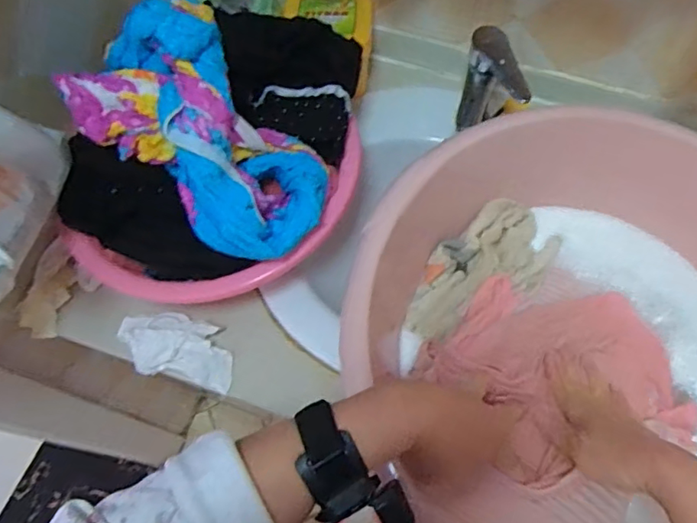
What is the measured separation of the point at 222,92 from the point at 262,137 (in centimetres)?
6.4

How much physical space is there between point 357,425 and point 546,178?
14.58 inches

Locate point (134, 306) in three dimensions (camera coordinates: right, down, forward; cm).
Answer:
(-25.8, 5.2, 72.1)

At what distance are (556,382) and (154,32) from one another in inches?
18.73

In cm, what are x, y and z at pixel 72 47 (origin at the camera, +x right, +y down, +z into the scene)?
(-32.5, -25.7, 68.2)

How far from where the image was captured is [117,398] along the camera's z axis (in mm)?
1035

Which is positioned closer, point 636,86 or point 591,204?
point 591,204

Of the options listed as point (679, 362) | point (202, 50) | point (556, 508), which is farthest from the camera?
point (679, 362)

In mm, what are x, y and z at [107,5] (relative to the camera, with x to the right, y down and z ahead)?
(-296, -320, 702)

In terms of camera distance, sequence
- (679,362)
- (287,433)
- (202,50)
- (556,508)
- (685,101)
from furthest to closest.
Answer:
(685,101) → (679,362) → (202,50) → (556,508) → (287,433)

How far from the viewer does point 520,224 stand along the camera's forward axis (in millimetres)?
636

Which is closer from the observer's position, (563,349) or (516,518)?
(516,518)

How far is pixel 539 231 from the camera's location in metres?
0.639

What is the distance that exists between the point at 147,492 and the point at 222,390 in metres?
0.321

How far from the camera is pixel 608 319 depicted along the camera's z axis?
57.9 cm

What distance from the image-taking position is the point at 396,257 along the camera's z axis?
0.569 m

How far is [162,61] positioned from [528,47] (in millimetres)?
495

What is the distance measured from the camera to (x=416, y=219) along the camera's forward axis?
55.7 centimetres

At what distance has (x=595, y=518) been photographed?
44.0 centimetres

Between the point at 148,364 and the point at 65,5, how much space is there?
424 mm

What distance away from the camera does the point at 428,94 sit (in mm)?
906

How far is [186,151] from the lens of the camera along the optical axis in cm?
50.9

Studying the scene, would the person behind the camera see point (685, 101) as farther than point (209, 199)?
Yes
